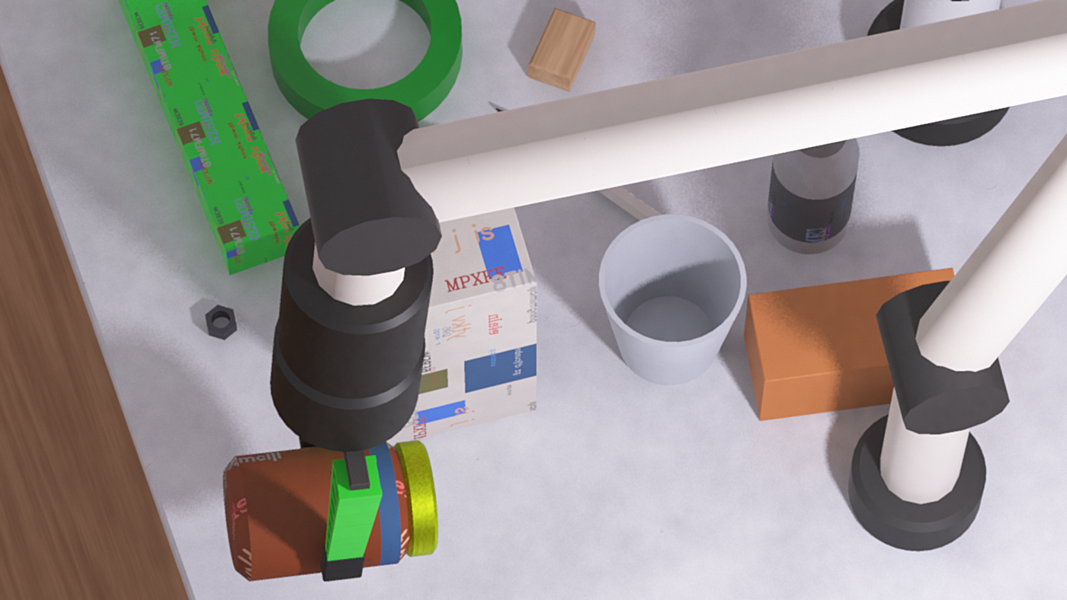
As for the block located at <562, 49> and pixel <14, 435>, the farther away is pixel <14, 435>.
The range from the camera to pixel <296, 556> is 2.14 m.
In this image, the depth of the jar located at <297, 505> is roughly 2.13 m.
